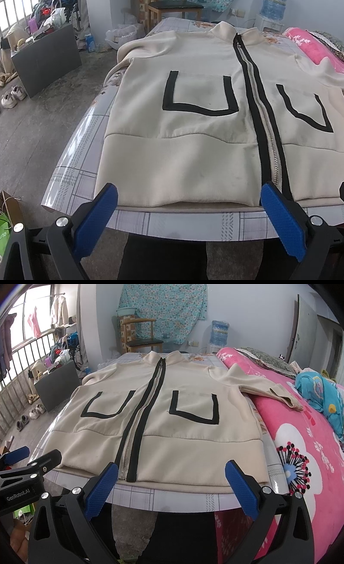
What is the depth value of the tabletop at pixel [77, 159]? It's roughly 8.6 inches from the lens.
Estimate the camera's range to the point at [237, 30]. The camera is 22.7 inches from the point at [237, 30].
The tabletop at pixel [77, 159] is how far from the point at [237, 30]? About 27.2 inches apart.
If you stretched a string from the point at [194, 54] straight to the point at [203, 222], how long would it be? Close to 14.3 inches.
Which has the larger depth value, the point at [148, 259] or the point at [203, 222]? Farther: the point at [148, 259]
